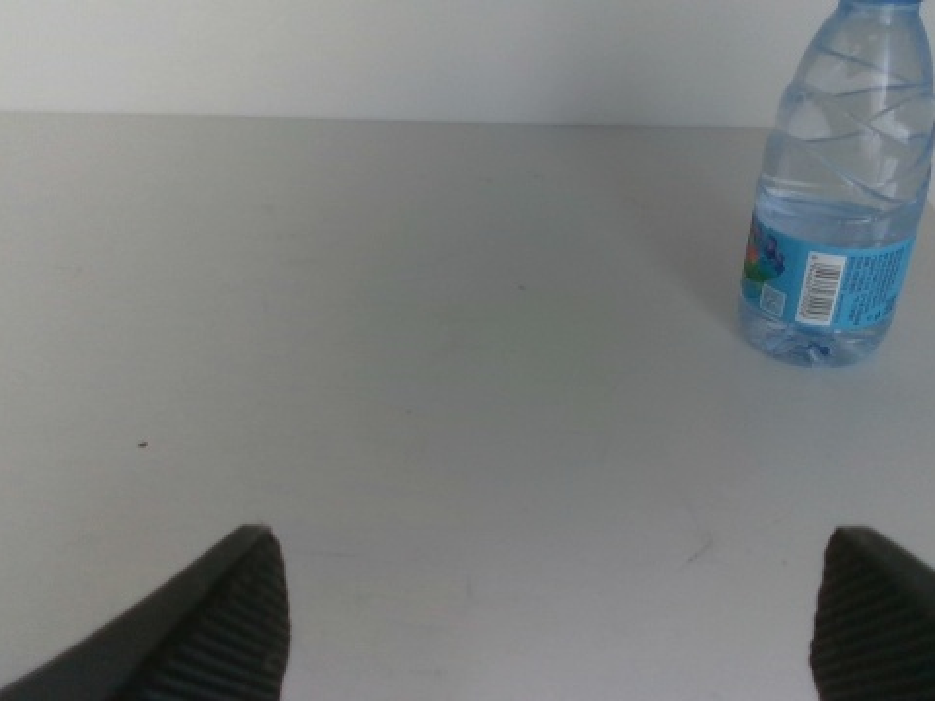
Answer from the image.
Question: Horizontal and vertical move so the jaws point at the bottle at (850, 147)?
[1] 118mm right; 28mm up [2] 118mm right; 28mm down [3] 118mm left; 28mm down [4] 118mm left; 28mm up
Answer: [1] 118mm right; 28mm up

